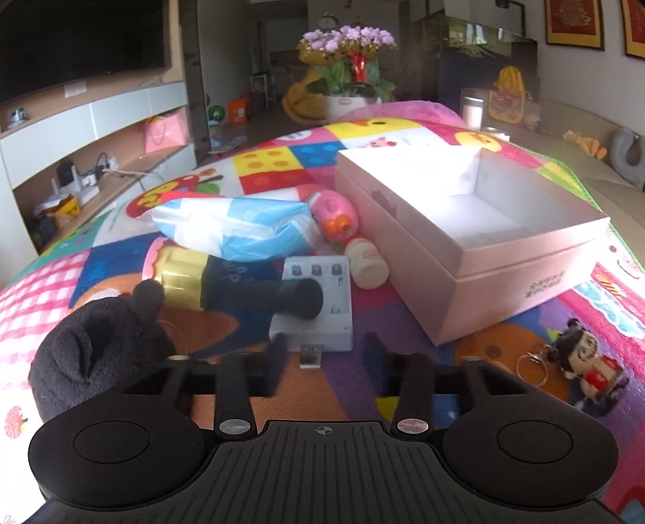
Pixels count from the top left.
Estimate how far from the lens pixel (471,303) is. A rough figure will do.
6 inches
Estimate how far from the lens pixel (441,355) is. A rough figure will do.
7 inches
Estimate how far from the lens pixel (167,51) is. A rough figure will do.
64 inches
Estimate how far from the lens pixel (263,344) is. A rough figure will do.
7 inches
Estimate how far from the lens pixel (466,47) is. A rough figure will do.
70 inches
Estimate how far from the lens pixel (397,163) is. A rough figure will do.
12 inches
